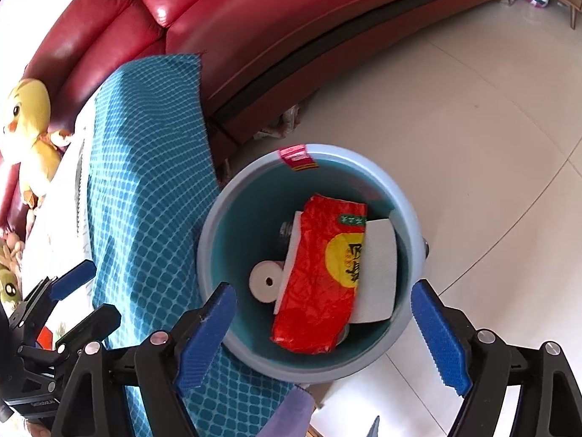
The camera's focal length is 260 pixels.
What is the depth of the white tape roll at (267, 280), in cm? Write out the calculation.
Real span ≈ 5.4 cm
Edges: (260, 302), (269, 260)
Apparent span = √((269 − 260)² + (302 − 260)²) = 43 px
Distance = focal length × real span / apparent span = 260 × 5.4 / 43 = 32.7 cm
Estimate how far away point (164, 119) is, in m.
0.329
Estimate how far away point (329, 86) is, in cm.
81.6
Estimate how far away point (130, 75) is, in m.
0.328
